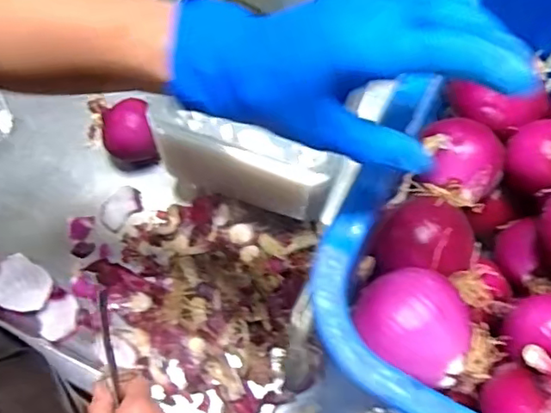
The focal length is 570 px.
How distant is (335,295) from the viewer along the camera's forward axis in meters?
0.33

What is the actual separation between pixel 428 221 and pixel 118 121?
334mm

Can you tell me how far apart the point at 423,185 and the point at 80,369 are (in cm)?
37.3

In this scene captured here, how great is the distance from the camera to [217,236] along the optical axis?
1.988 feet

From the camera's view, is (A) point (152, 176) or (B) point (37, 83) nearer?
(B) point (37, 83)

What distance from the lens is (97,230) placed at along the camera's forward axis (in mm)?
638

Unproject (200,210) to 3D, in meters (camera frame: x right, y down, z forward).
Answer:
(-0.079, 0.004, 0.603)

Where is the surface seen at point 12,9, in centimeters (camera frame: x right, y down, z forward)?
(-14.7, -11.0, 32.0)

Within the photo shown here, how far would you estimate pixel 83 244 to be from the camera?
0.63m

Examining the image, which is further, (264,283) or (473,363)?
(264,283)

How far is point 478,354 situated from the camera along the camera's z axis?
1.401ft

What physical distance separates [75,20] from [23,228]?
0.39 meters

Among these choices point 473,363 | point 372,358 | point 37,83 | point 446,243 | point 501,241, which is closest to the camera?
point 372,358

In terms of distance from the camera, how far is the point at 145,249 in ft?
2.02

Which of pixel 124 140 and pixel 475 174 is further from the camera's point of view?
pixel 124 140

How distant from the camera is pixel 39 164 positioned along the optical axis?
665 millimetres

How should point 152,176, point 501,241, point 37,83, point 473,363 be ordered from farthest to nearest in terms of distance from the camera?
point 152,176 → point 501,241 → point 473,363 → point 37,83

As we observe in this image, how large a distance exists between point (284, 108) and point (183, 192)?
393mm

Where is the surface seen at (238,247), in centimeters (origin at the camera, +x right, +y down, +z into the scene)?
(-3.8, 4.3, 60.4)

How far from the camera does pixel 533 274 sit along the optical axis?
0.53 metres

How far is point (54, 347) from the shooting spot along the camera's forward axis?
58.5 cm

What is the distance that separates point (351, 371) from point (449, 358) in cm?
13.8

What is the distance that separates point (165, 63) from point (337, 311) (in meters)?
0.17
